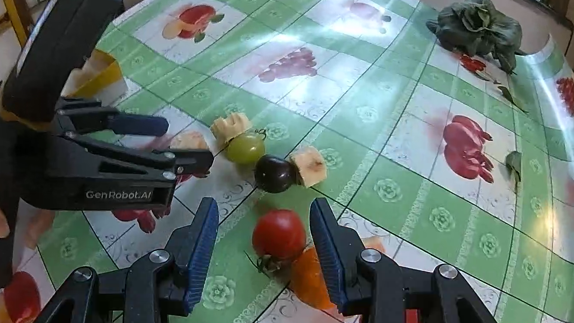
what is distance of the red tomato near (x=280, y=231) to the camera 5.5 in
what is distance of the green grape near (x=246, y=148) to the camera 7.7 in
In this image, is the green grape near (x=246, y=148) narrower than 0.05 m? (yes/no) yes
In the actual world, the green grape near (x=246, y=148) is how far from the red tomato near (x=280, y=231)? 2.9 in
